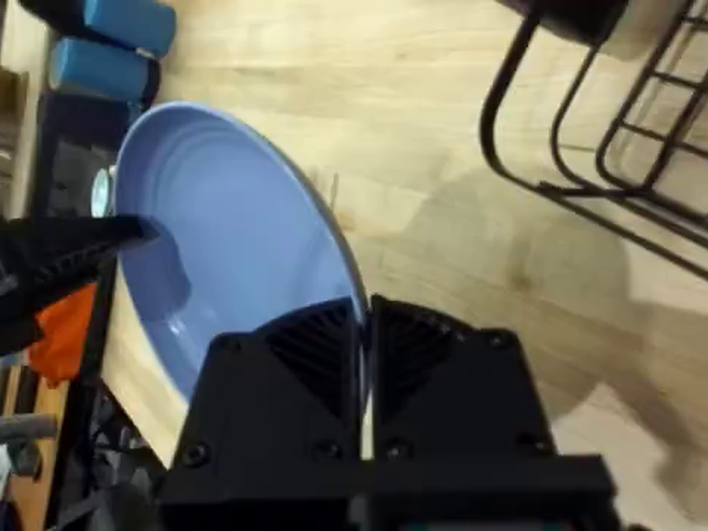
Input: Depth check: which is nearer the camera, the plate at (233, 252) or the rack at (660, 133)?
Output: The plate.
Input: i need the depth for the spot at (639, 120)
Output: 292 millimetres.
Input: What's the z-distance of the spot at (648, 87) from the camera?
Output: 290 millimetres.
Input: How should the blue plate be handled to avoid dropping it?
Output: Hold it firmly by the rim and move it slowly and steadily.
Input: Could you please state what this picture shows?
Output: The picture shows a black gripper grasping a blue plate over a light wooden surface, near a black wire rack.
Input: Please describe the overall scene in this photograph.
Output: A black gripper holds the rim of a blue plate above a light wooden surface, while another dark gripper-like part touches the plate from the left. A black wire rack stands at the upper right. Blue cylindrical objects, an orange item and assorted clutter are visible along the left side.
Input: Determine whether the spot at (9, 252) is located at a distance greater than 600 millimetres from the camera. (Y/N)
Output: N.
